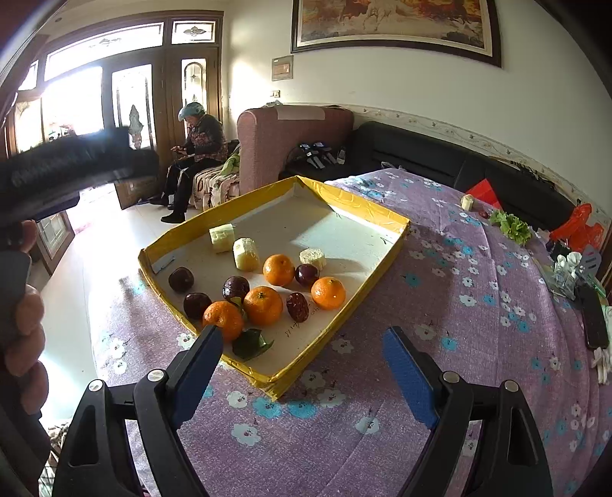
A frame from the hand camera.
the spot at pixel x=337, y=171 depth (from camera): 1426 mm
the spot at pixel x=471, y=139 depth (from camera): 1122 mm
the spot at pixel x=499, y=242 depth (from camera): 377 mm
the spot at pixel x=480, y=158 depth (from camera): 1032 mm
the spot at pixel x=187, y=159 depth (from camera): 1946 mm
the spot at pixel x=262, y=299 depth (from camera): 205 mm
depth at the spot at pixel x=167, y=196: 2152 mm
the spot at pixel x=167, y=196 → the spot at pixel x=471, y=139 length: 2795 mm
